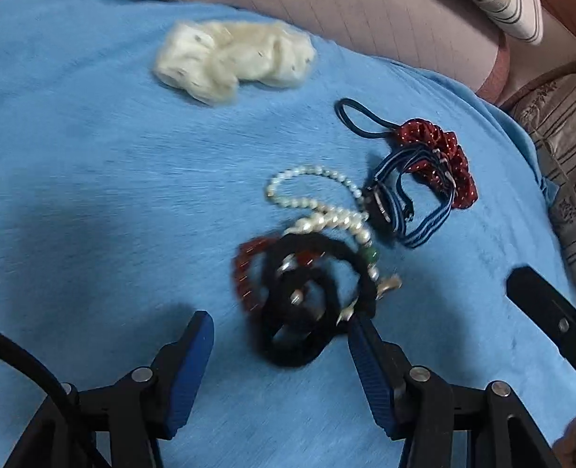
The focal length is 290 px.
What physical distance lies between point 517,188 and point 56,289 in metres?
0.538

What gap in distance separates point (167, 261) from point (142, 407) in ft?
0.272

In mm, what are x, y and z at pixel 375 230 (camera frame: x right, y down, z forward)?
(61, -2, 193)

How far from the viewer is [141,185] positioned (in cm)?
14.1

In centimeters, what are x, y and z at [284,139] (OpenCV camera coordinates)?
(-0.2, -6.5, 19.2)

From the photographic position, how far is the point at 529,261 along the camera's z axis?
0.270m

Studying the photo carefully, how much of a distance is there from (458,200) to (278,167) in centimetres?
17.5

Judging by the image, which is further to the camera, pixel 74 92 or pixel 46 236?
pixel 74 92

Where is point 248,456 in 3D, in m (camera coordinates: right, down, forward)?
(-0.019, 0.107, 0.108)

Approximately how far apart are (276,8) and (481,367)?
1.539 ft

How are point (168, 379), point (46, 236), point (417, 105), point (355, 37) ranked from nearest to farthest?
point (168, 379)
point (46, 236)
point (417, 105)
point (355, 37)

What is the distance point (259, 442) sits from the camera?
4.47 inches

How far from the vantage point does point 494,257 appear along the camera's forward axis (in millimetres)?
239

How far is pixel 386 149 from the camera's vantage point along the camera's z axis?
0.236m

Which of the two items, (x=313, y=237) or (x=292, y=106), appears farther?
(x=292, y=106)

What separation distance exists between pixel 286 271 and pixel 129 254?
0.078 m

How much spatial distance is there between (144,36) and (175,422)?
11.13 inches

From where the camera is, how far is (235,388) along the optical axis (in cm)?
12.2

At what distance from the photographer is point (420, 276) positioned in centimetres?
19.5

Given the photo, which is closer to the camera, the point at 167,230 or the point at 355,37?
the point at 167,230

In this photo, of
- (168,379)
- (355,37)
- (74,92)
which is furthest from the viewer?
(355,37)

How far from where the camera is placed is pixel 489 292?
22.3 centimetres

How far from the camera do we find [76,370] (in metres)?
0.094
